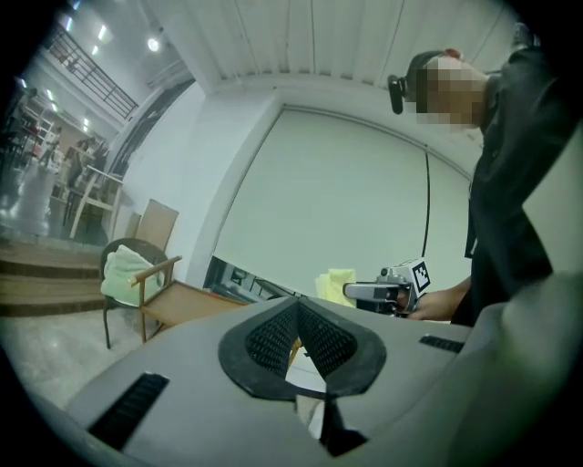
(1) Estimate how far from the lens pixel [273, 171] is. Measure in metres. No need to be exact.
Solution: 1.16 m
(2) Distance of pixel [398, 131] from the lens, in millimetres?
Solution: 1085 mm
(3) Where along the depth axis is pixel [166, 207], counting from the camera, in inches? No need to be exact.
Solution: 40 in
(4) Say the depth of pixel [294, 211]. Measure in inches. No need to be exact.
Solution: 42 in
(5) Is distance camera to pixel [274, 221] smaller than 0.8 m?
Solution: no
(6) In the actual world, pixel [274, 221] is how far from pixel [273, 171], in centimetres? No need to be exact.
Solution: 46 cm
